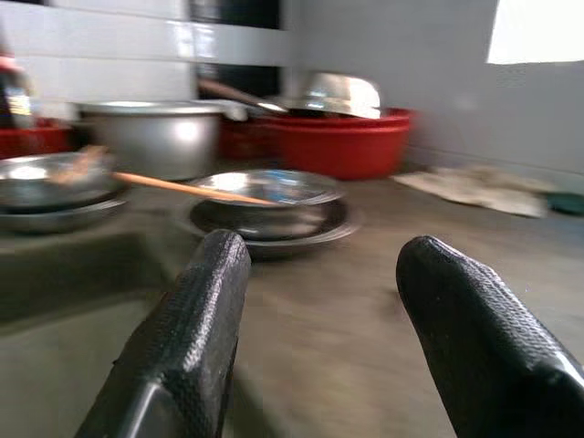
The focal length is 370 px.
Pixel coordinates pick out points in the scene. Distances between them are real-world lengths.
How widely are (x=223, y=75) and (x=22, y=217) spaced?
0.71 meters

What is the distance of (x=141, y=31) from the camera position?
853mm

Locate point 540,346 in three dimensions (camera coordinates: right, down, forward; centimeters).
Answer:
(3.9, 2.1, 5.7)

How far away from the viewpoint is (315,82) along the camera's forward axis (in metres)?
0.65

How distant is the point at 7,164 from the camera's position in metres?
0.43

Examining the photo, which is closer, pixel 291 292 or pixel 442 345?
pixel 442 345

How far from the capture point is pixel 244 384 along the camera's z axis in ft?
0.68

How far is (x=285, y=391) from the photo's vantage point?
0.641ft

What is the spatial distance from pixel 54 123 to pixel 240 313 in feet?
2.49

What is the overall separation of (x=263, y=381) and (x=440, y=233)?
0.944 feet

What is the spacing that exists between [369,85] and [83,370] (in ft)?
1.94

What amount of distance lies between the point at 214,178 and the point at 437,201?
1.054ft

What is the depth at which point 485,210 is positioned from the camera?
19.50 inches

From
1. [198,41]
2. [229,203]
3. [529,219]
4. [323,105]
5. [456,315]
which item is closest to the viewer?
[456,315]

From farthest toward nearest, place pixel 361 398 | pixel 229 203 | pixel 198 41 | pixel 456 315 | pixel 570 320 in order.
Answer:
pixel 198 41, pixel 229 203, pixel 570 320, pixel 361 398, pixel 456 315

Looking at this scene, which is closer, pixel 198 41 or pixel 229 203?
pixel 229 203

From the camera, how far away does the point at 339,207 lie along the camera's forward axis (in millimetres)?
387

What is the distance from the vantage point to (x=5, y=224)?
391 mm

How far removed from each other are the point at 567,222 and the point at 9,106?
0.84 metres

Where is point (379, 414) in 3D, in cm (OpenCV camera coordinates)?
(4.3, 10.0, 18.2)

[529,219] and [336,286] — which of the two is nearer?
[336,286]

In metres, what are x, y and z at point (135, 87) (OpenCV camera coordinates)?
(-0.375, -0.303, 0.875)

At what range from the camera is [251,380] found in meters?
0.20
